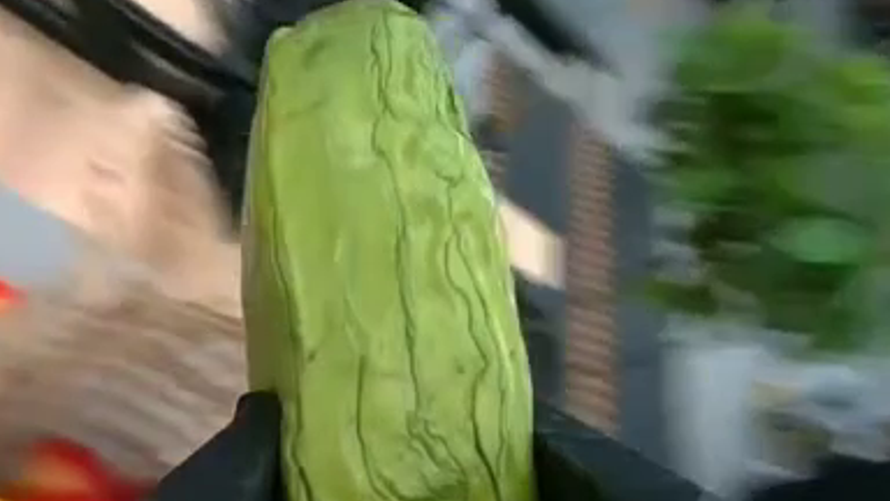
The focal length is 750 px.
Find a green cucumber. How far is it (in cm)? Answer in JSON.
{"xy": [390, 314], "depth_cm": 9.3}
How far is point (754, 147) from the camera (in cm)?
43.6
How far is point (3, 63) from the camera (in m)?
0.57
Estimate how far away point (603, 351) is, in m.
2.52
